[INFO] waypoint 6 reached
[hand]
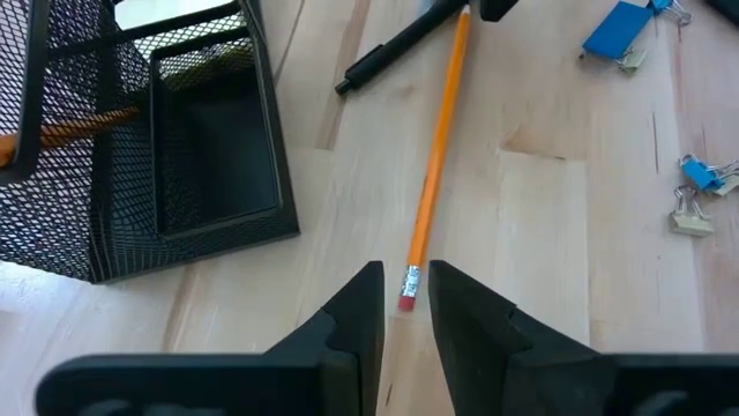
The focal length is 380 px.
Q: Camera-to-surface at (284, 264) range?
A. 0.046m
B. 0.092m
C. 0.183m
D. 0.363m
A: C.
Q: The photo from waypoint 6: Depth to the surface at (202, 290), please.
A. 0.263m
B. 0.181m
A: B.
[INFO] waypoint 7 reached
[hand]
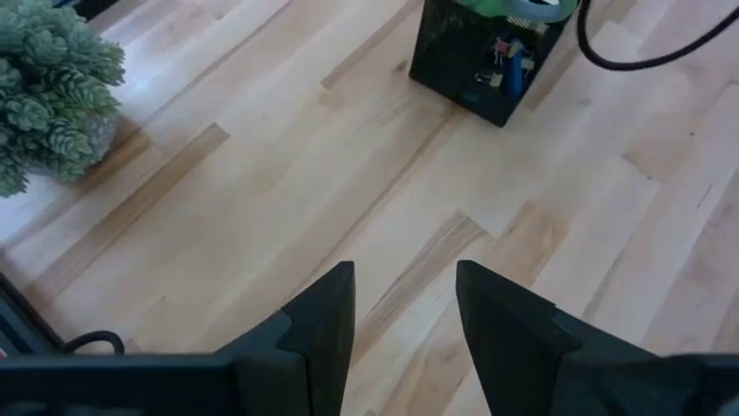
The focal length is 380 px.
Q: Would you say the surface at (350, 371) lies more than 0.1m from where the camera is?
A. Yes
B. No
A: A.
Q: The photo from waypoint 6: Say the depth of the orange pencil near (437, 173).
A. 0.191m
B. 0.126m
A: A.
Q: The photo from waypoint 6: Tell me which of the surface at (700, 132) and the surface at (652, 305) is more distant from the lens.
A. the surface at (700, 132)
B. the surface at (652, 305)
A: A.
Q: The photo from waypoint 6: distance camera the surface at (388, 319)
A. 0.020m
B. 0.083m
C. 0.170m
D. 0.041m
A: C.
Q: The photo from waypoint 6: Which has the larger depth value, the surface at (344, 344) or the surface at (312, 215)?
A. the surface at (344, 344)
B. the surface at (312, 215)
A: B.
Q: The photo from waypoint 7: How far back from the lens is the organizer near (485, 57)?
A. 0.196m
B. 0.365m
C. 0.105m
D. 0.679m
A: B.
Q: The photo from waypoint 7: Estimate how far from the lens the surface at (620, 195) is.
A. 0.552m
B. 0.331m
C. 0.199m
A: B.
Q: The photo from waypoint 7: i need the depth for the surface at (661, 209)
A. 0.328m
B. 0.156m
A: A.
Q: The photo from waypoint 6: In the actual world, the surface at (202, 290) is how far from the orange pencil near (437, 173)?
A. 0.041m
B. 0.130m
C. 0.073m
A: B.
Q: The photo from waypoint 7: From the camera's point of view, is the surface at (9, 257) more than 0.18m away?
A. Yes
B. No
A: A.
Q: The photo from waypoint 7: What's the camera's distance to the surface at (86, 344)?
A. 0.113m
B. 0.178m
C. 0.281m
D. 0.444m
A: C.
